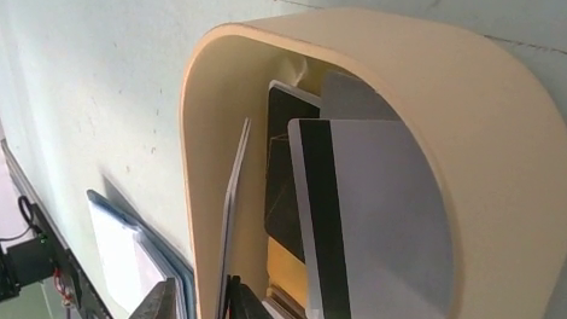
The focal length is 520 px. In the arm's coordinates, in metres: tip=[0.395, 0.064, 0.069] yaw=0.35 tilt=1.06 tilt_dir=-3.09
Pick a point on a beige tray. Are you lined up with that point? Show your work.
Beige tray: pixel (471, 102)
Where the gripper would land if it went straight down: (301, 251)
Offset right in the image ≈ 0.043 m
Offset up in the image ≈ 0.066 m
Image right, in the arm's axes = (cos(yaw), sin(yaw)) = (cos(0.35), sin(0.35)) = (0.939, 0.343)
Image up, in the arm's axes = (-sin(yaw), cos(yaw)) = (-0.343, 0.939)
Move = offset right × image right + offset up × image up = 0.043 × (0.939, 0.343) + 0.066 × (-0.343, 0.939) = (0.018, 0.077) m
Target = tip + move = (0.395, 0.064) + (0.018, 0.077) = (0.413, 0.141) m
Length of the move = √(0.018² + 0.077²) = 0.079 m
Lined up (within 0.02 m)? 0.079 ≥ 0.02, so no
